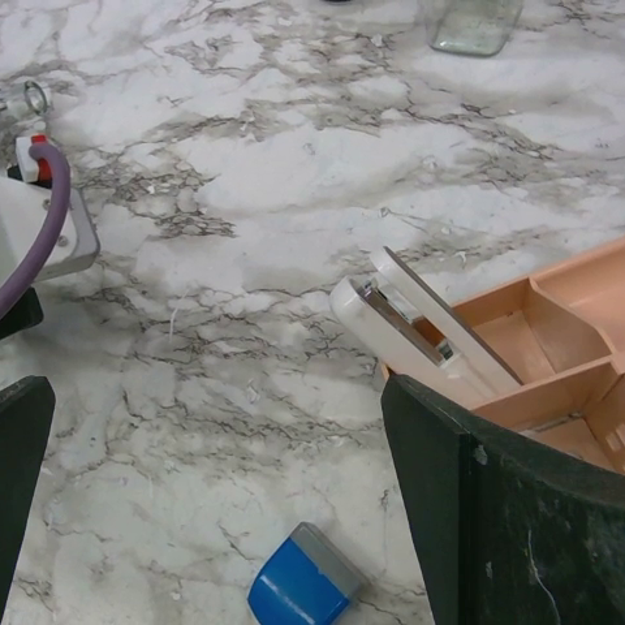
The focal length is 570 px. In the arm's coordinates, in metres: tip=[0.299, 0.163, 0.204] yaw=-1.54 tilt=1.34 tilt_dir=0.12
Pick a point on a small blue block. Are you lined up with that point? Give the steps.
Small blue block: at (306, 586)
Spot straight below the gripper: (351, 493)
Offset right in the image ~ -0.022 m
Offset up in the image ~ -0.046 m
Image right, in the arm's axes = (cos(yaw), sin(yaw)) = (cos(-1.54), sin(-1.54)) = (0.031, -1.000)
Image up, in the arm's axes = (-sin(yaw), cos(yaw)) = (1.000, 0.031)
Move = offset right * image right + offset up * image up = -0.022 * (0.031, -1.000) + (-0.046) * (1.000, 0.031) = (-0.047, 0.021) m
Target = tip + move = (0.299, 0.163) + (-0.047, 0.021) = (0.252, 0.184) m
Distance to move = sqrt((-0.047)**2 + 0.021**2) = 0.051 m
Lined up (within 0.02 m)? 0.051 >= 0.02, so no
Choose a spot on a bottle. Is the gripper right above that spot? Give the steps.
Bottle: at (472, 25)
Spot straight below the gripper: (351, 493)
Offset right in the image ~ 0.117 m
Offset up in the image ~ 0.312 m
Image right, in the arm's axes = (cos(yaw), sin(yaw)) = (cos(-1.54), sin(-1.54)) = (0.031, -1.000)
Image up, in the arm's axes = (-sin(yaw), cos(yaw)) = (1.000, 0.031)
Move = offset right * image right + offset up * image up = 0.117 * (0.031, -1.000) + 0.312 * (1.000, 0.031) = (0.316, -0.107) m
Target = tip + move = (0.299, 0.163) + (0.316, -0.107) = (0.615, 0.056) m
Distance to move = sqrt(0.316**2 + (-0.107)**2) = 0.334 m
Lined up (within 0.02 m)? 0.334 >= 0.02, so no
